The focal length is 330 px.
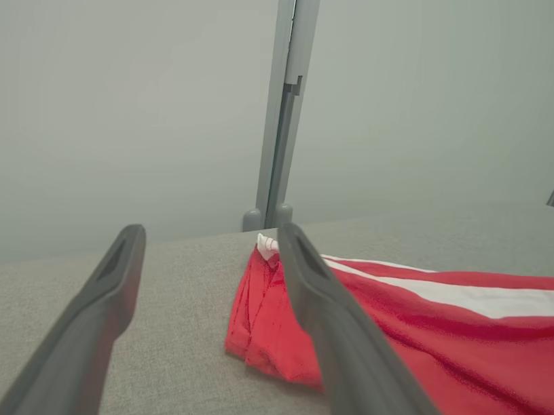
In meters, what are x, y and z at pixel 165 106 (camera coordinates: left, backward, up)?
(0.176, -0.507, 0.163)

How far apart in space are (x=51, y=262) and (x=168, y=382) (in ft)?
0.61

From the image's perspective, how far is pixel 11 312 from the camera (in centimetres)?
22.7

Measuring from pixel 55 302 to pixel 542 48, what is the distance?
41.33 inches

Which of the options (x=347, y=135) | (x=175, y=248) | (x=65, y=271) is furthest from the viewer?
(x=347, y=135)

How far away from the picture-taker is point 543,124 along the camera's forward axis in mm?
946

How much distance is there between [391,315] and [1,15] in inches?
21.26

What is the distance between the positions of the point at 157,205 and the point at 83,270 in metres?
0.30

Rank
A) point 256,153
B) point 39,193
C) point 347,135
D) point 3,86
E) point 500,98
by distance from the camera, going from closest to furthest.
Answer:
point 3,86, point 39,193, point 256,153, point 347,135, point 500,98

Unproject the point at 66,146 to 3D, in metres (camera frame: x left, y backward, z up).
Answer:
(0.321, -0.460, 0.093)

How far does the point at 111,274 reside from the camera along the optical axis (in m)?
0.08

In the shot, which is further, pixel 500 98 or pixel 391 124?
pixel 500 98

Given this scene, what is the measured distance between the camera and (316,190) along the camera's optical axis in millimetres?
753

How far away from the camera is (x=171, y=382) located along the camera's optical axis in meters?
0.20

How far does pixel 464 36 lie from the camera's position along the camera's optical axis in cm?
70.6

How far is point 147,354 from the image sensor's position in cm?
21.5

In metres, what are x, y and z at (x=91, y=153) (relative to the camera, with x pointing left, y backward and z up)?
(0.292, -0.484, 0.084)

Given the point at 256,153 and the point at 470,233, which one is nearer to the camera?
the point at 470,233

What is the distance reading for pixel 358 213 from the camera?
2.759 feet

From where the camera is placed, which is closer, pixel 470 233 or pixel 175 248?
pixel 175 248

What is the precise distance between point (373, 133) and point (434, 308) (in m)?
0.54

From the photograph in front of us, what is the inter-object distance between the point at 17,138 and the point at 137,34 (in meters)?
0.23

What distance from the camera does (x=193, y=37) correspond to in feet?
1.57
